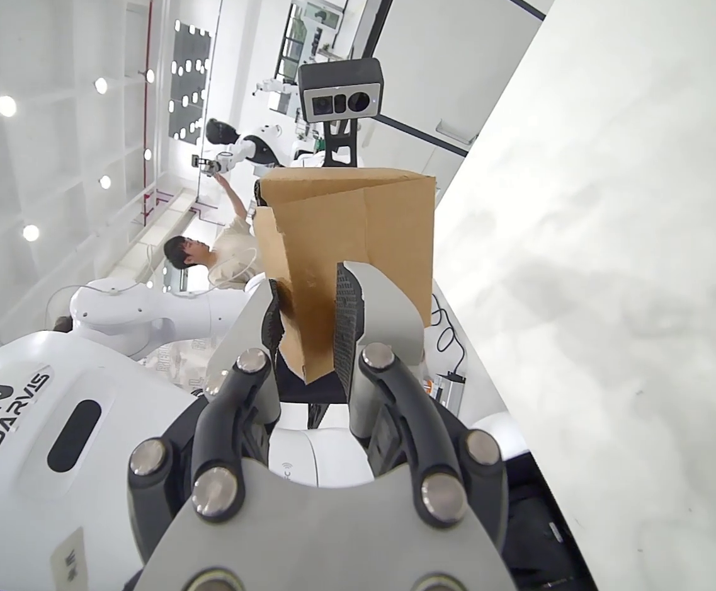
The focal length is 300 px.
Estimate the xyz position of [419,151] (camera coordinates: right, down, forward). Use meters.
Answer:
(0.182, -0.433, 0.920)

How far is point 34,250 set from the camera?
3535 millimetres

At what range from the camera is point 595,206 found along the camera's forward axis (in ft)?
1.17

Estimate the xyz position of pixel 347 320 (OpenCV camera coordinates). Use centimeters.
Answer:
(-0.5, 1.0, 11.4)

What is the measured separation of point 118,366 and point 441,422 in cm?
39.7

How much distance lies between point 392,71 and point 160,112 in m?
6.49

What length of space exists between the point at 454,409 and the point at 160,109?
6869mm

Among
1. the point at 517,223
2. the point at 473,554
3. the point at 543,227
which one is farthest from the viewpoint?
the point at 517,223

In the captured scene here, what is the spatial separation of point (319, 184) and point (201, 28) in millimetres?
7205

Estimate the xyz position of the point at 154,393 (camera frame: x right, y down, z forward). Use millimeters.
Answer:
(-241, 117, 339)

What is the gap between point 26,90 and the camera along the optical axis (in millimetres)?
2910

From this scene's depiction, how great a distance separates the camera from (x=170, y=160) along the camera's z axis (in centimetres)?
584.6

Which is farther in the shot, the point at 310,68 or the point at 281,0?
the point at 281,0

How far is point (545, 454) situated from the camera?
13.41 inches

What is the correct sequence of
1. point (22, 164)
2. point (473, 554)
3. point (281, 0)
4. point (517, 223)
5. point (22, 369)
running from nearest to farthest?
1. point (473, 554)
2. point (22, 369)
3. point (517, 223)
4. point (22, 164)
5. point (281, 0)

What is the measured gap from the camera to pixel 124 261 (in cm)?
519.5

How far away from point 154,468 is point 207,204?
23.430 feet

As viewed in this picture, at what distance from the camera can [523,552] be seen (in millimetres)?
717

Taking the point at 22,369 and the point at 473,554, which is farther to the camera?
the point at 22,369

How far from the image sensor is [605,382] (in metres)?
0.30

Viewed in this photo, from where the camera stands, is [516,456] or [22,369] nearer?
[22,369]

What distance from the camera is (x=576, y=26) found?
424 millimetres

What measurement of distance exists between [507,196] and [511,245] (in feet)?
0.30
